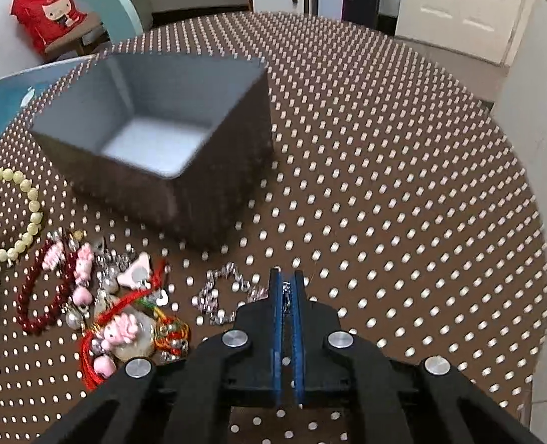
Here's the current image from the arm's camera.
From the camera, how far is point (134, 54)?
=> That's 7.6 inches.
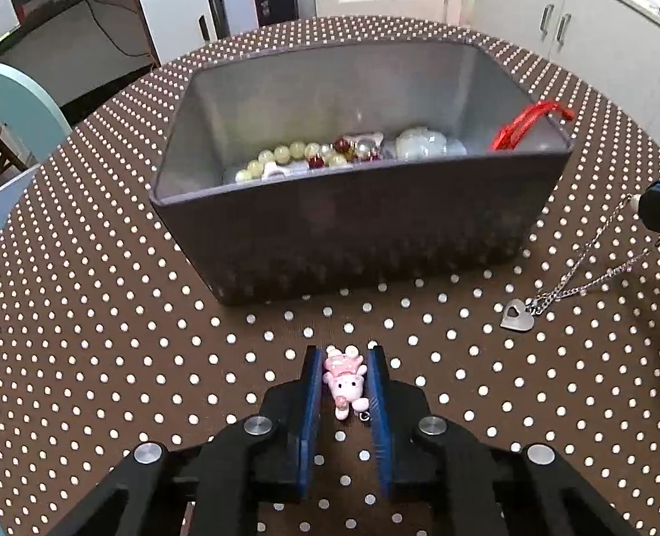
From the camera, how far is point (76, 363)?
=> That's 5.6 inches.
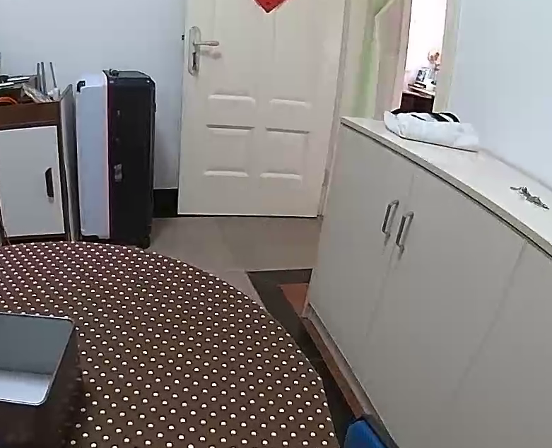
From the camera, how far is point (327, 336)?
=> That's 58.3 inches.
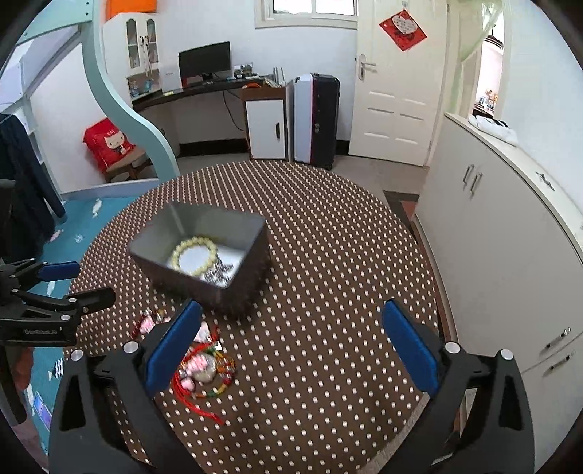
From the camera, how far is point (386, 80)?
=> That's 58.1 inches.
